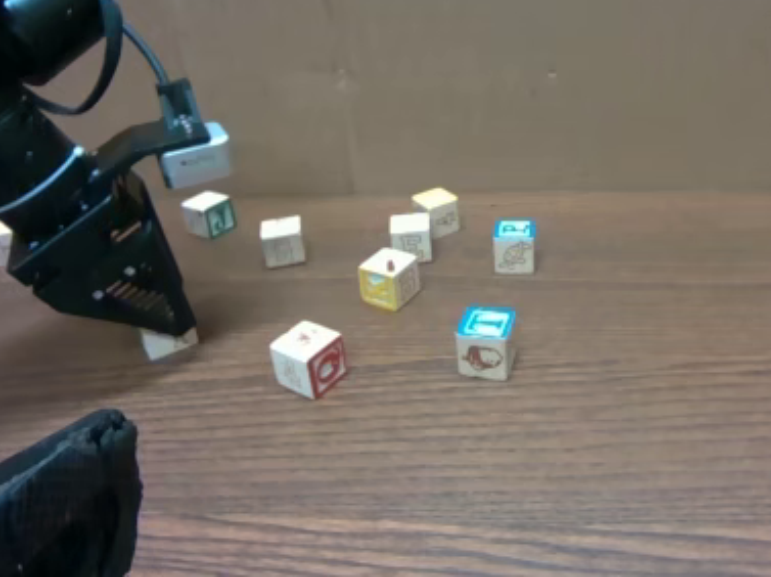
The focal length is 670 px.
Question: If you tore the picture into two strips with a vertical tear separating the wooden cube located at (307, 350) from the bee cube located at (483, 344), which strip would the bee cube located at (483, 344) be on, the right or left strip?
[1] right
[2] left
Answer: [1] right

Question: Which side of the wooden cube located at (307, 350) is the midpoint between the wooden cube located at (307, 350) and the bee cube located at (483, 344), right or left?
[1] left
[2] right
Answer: [2] right

